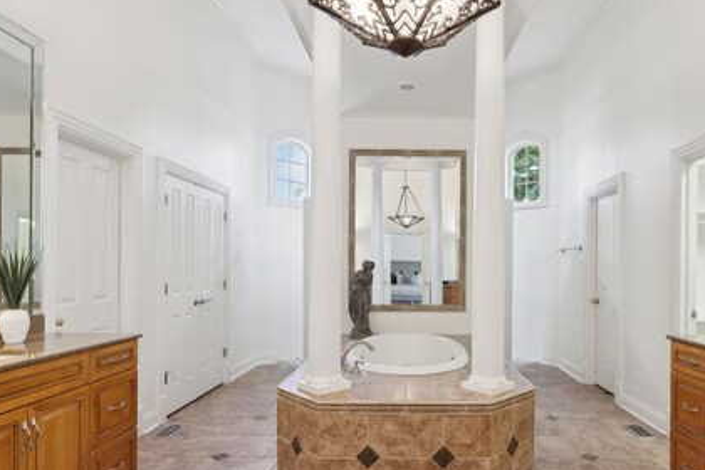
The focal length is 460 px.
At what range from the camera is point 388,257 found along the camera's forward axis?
4876mm

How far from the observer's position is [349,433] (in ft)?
7.58

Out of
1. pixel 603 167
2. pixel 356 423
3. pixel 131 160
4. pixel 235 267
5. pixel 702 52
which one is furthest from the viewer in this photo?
pixel 235 267

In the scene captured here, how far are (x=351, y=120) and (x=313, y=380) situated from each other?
10.9 ft

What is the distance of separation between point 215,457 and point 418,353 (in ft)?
6.45

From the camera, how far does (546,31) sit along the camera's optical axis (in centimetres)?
451

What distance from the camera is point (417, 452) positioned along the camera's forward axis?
225 centimetres

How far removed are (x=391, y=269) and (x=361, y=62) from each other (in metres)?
2.02

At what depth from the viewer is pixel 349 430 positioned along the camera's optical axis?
231 centimetres

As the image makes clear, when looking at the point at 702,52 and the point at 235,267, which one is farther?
the point at 235,267

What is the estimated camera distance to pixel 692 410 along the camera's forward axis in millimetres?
1892

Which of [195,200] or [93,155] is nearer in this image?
[93,155]

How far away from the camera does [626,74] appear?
362 centimetres

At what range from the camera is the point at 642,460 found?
99.8 inches

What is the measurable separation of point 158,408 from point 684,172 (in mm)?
4088

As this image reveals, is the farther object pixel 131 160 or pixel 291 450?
pixel 131 160

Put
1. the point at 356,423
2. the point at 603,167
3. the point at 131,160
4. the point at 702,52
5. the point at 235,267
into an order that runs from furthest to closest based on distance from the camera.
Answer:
the point at 235,267 > the point at 603,167 > the point at 131,160 > the point at 702,52 > the point at 356,423

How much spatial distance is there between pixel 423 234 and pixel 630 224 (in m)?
2.01

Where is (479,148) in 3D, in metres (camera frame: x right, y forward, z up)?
(0.73, 2.58, 0.48)

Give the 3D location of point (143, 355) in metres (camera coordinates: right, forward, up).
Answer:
(-1.45, 3.41, -0.86)

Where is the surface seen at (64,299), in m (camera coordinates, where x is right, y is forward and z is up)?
(-1.62, 2.86, -0.39)

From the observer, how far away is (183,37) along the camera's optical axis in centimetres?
400

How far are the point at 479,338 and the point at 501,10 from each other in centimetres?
186
